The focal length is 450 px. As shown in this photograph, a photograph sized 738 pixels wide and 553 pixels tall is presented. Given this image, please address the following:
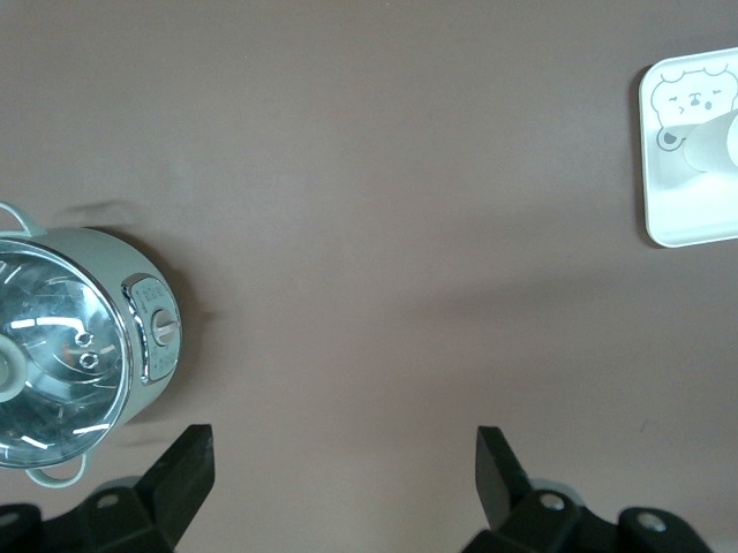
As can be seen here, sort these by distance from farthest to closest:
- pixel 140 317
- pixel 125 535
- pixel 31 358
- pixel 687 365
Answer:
pixel 687 365 > pixel 31 358 > pixel 140 317 > pixel 125 535

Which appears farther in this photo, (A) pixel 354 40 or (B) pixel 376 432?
(B) pixel 376 432

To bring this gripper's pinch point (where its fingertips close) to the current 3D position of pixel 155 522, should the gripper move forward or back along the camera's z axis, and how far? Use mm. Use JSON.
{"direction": "back", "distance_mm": 53}

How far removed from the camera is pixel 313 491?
61.1 cm

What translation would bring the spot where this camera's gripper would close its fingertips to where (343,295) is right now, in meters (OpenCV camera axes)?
(-0.027, -0.044, 0.404)

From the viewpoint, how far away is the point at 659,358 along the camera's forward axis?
579 mm

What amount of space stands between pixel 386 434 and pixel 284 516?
0.188 m

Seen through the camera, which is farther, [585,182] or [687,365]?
[687,365]

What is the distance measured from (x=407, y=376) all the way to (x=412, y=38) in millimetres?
413

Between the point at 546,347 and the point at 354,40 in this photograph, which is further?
the point at 546,347

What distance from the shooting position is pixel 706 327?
1.879ft

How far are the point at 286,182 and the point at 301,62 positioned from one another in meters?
0.141

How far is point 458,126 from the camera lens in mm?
535

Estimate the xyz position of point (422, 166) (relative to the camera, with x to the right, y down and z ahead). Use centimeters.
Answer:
(6.1, -14.0, 54.3)

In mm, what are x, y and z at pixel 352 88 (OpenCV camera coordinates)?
(-24, -230, 529)

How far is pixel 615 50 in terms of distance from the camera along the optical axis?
0.520 m

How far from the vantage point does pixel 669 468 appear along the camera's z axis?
0.602 metres

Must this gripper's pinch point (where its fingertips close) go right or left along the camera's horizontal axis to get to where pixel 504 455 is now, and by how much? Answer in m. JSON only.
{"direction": "right", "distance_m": 0.048}

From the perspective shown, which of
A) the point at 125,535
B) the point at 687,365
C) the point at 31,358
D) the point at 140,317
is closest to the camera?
the point at 125,535

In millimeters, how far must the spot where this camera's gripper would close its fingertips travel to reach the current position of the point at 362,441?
461

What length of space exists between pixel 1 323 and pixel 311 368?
14.00 inches

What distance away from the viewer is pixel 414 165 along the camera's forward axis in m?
0.542

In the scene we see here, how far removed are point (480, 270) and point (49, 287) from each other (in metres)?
0.506

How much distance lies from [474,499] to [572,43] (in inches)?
23.40

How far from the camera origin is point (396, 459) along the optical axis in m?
0.603

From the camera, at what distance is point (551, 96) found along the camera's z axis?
20.82 inches

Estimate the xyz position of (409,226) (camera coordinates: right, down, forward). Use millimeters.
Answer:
(46, -68, 554)
